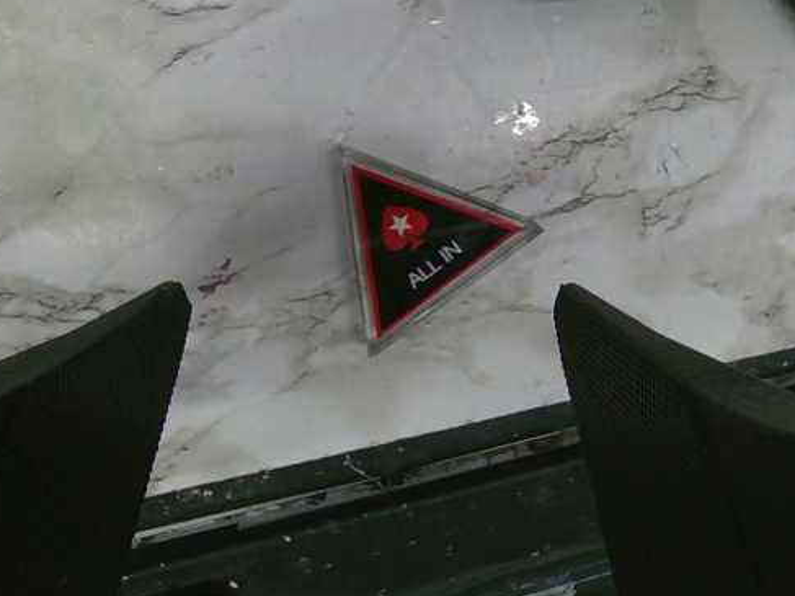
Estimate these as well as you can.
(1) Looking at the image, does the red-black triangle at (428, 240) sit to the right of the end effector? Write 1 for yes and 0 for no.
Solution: 1
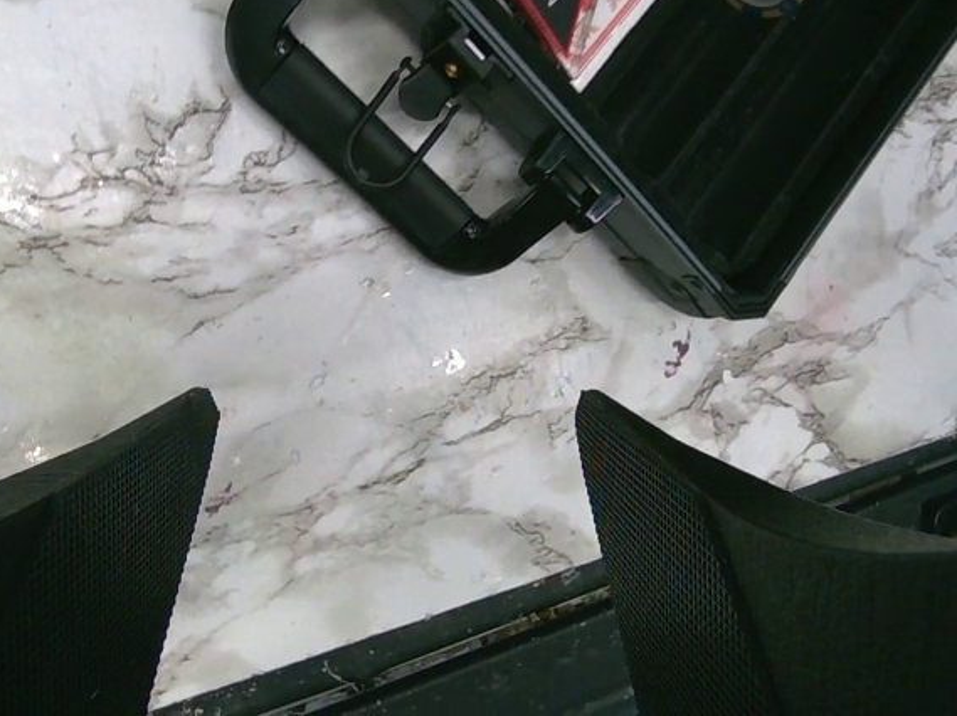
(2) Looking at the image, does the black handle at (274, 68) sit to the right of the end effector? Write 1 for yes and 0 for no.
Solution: 0
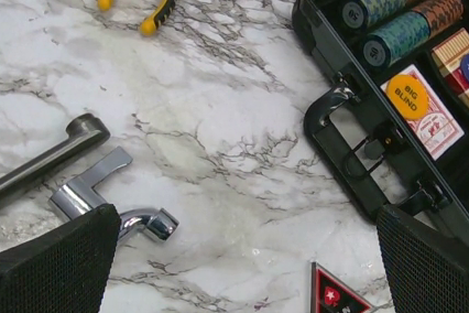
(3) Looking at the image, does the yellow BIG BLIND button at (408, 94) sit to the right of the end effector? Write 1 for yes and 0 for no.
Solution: 1
